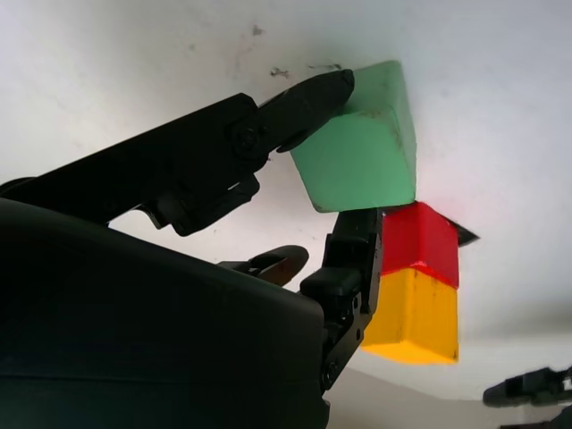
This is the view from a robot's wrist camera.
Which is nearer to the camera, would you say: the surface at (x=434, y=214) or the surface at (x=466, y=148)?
The surface at (x=466, y=148)

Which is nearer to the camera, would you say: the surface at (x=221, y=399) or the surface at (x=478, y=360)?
The surface at (x=221, y=399)

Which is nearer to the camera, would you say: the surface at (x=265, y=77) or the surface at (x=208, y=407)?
The surface at (x=208, y=407)

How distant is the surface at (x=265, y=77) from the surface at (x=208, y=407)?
170 millimeters

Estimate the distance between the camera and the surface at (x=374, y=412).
899 millimeters

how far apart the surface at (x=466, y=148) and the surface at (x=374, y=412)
894 millimeters

